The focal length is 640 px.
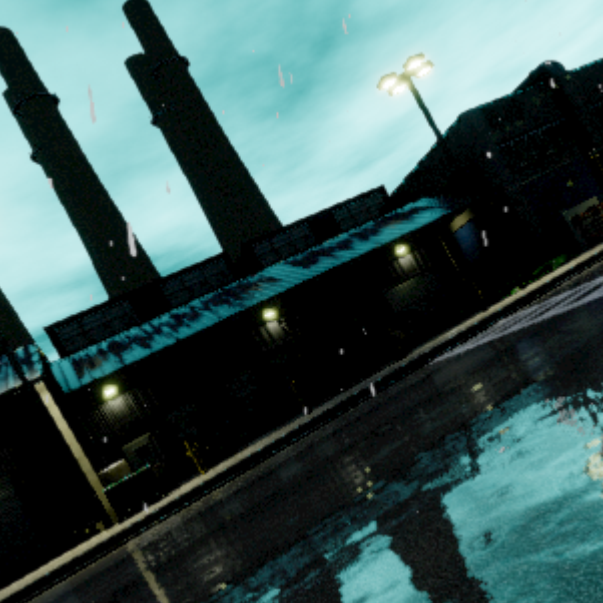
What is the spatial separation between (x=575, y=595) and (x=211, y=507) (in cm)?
1078

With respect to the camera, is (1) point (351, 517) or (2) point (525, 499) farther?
(1) point (351, 517)

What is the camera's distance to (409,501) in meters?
4.51

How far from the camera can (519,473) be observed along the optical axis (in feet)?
12.0

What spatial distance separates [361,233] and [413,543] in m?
35.6

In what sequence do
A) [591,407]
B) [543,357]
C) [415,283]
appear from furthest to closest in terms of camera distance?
[415,283], [543,357], [591,407]

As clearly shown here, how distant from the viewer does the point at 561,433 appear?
3.94 m

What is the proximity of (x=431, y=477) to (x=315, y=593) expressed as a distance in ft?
4.81

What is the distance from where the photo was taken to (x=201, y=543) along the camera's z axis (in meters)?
8.38

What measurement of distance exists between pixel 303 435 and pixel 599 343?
1095 centimetres

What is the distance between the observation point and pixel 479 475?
411cm

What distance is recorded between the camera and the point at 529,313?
49.3ft

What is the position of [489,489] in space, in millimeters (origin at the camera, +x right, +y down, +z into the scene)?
(1159, 1157, 3701)

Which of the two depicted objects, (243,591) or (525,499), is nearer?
(525,499)

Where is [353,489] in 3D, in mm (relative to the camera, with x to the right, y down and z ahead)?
(543, 1844, 6132)

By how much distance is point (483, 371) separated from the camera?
923cm

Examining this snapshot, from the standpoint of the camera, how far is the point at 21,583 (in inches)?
672

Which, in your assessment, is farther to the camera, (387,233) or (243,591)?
(387,233)

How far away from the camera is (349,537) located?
14.8 feet

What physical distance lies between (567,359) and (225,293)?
3072 cm

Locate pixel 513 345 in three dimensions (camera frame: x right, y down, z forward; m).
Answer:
(3.63, 0.77, 10.33)

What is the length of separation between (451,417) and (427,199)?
36.0m

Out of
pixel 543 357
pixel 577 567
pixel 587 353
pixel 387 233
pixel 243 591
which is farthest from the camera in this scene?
pixel 387 233
